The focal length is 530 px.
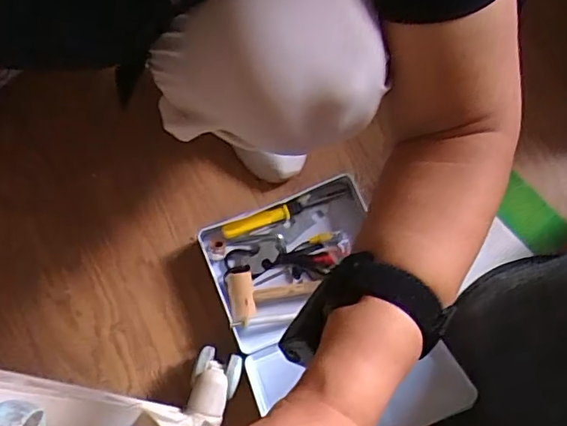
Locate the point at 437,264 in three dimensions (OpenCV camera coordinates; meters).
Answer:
(0.085, 0.028, 0.294)

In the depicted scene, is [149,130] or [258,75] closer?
[258,75]

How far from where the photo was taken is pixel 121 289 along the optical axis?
63.0 cm

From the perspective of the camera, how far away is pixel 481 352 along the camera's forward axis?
545 millimetres

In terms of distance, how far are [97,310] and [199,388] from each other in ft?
0.547

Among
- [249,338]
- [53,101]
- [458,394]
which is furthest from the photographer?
[53,101]

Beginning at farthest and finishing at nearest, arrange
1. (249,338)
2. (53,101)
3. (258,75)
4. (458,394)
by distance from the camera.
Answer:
(53,101), (249,338), (458,394), (258,75)

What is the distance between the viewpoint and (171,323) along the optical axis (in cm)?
62.3

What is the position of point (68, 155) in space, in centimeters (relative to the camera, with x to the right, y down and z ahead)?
(-27.0, -7.2, 66.7)

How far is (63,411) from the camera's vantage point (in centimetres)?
44.2

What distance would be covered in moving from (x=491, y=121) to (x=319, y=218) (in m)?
0.348

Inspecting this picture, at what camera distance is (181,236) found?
645mm

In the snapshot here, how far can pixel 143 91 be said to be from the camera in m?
0.680

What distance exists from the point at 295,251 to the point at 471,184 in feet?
1.170

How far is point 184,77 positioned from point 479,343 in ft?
1.395

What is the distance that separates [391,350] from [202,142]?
460 mm

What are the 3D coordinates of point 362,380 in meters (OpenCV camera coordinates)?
(0.039, 0.082, 0.260)

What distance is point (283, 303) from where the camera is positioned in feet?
2.007

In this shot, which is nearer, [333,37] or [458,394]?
[333,37]

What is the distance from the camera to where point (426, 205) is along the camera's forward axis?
12.06 inches

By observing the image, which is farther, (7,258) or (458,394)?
(7,258)

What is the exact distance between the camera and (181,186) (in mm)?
660

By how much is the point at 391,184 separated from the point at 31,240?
487 millimetres
